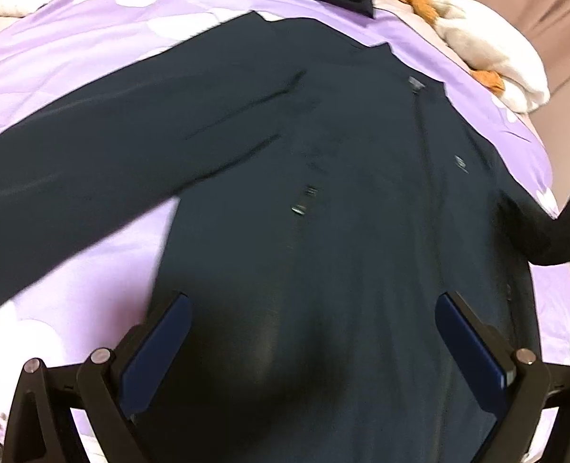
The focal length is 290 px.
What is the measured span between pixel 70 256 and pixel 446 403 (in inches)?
12.63

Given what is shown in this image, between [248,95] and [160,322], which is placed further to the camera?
[248,95]

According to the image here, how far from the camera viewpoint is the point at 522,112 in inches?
25.43

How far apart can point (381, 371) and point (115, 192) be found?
22.9 centimetres

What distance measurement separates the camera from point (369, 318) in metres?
0.212

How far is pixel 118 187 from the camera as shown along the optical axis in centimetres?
17.4

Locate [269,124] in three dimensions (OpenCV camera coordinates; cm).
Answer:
(-1.5, -9.5, 24.7)

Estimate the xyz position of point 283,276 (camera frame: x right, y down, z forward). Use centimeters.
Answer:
(-0.1, 3.1, 20.3)

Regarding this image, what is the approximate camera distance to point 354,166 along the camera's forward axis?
273 millimetres

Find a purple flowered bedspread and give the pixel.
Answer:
[78,58]

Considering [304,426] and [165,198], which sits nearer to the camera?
[304,426]

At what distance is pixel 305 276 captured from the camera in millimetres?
209

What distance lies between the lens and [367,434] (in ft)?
0.556

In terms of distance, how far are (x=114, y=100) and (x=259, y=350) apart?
0.219 meters

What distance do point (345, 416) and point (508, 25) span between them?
3.351ft

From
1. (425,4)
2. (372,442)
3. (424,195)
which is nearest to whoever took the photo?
(372,442)

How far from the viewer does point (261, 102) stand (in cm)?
24.5

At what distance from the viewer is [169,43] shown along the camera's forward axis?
264 millimetres
